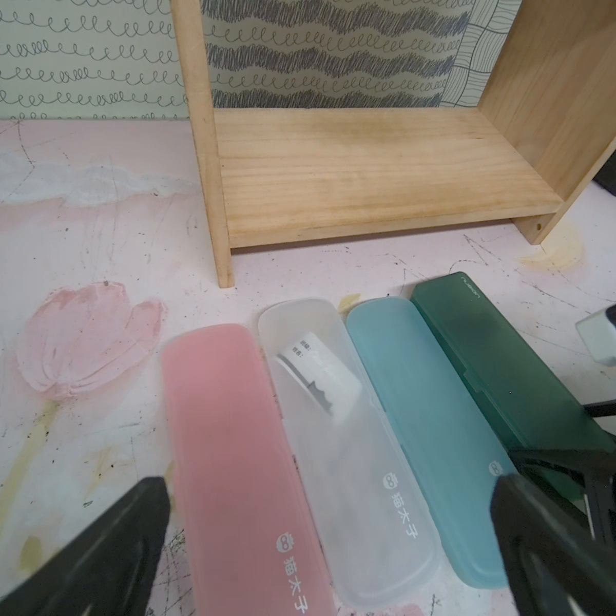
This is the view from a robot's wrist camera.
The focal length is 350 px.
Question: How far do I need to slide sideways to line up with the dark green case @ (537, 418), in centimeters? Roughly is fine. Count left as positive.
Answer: -16

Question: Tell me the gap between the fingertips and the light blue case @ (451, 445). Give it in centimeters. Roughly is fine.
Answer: 20

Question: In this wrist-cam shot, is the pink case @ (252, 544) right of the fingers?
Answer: No

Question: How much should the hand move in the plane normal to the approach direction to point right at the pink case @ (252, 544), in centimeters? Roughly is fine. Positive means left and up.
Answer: 5, -14

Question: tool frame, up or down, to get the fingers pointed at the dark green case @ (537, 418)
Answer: down

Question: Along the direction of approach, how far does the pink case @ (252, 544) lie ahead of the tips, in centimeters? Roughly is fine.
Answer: 7

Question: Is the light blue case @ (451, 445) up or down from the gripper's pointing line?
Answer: down

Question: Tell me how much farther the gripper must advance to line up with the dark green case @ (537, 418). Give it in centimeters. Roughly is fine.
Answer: 14

